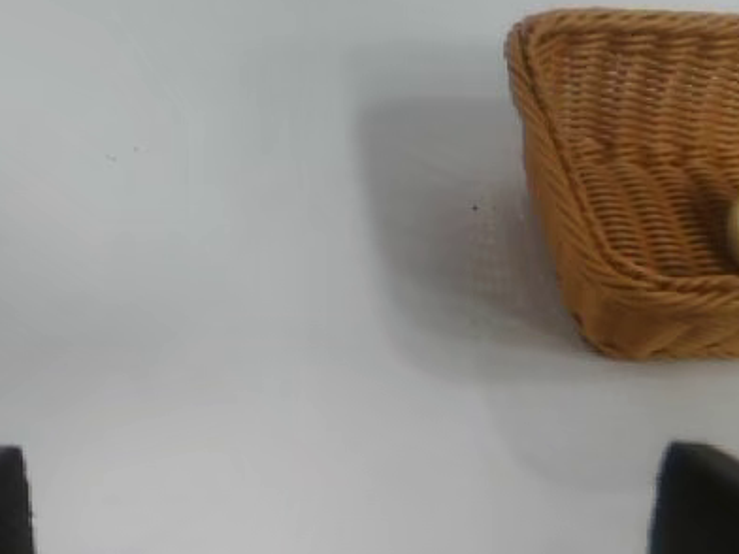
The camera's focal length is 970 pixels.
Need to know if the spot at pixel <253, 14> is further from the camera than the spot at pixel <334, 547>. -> Yes
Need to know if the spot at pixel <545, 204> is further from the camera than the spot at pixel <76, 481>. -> Yes
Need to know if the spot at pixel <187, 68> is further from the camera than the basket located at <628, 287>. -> Yes
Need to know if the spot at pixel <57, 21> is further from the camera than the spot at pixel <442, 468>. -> Yes
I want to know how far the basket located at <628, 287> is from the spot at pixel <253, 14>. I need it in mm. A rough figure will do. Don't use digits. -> Three hundred thirty-eight millimetres
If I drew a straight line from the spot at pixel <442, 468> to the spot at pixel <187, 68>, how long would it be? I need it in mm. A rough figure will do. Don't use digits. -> Two hundred ninety-five millimetres
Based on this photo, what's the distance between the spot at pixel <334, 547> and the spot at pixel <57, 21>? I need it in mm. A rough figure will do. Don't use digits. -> Three hundred seventy-seven millimetres
